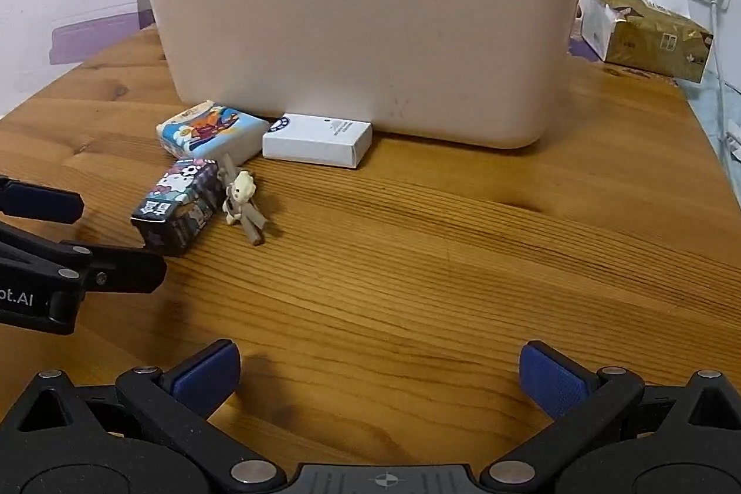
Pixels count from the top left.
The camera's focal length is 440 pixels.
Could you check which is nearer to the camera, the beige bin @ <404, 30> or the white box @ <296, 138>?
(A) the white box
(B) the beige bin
B
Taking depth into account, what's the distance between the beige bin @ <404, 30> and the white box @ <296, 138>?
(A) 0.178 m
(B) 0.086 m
B
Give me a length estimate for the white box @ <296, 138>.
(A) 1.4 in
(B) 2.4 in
B
